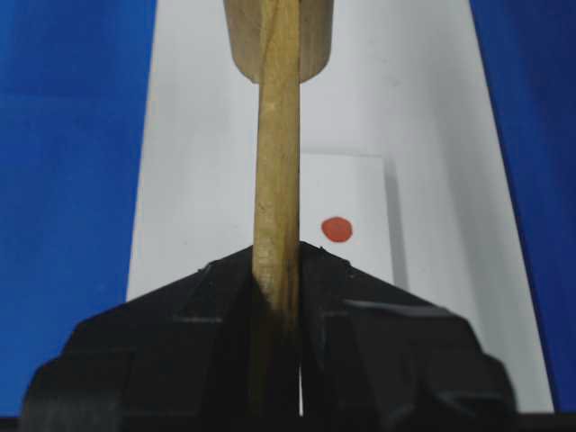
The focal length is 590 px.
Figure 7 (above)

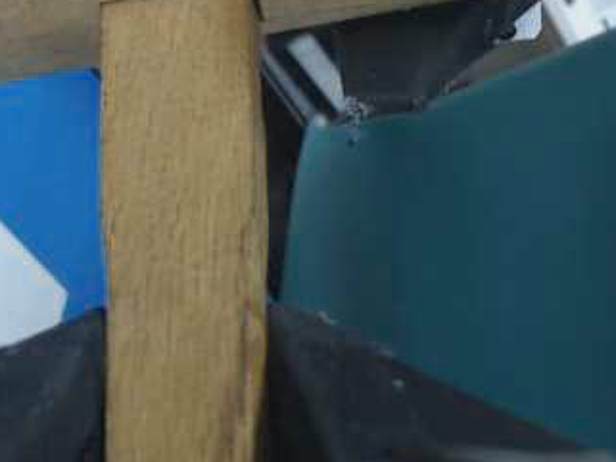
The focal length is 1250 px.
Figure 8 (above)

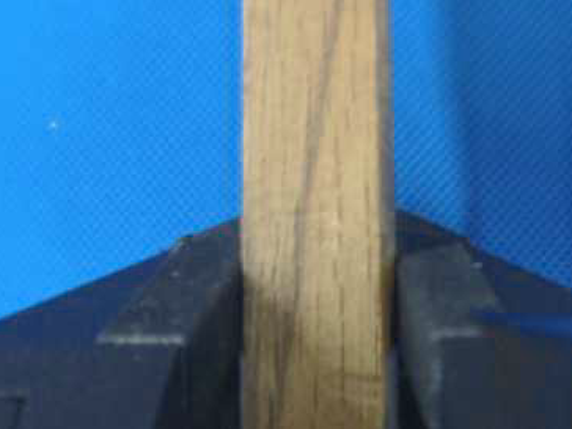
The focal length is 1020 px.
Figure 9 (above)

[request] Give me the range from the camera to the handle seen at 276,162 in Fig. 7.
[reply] About 12.3 centimetres.
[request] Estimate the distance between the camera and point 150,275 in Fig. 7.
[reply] About 32.6 centimetres.
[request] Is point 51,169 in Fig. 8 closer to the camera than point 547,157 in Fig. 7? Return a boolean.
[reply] False
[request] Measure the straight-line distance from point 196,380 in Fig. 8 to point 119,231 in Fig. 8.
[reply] About 2.0 centimetres.
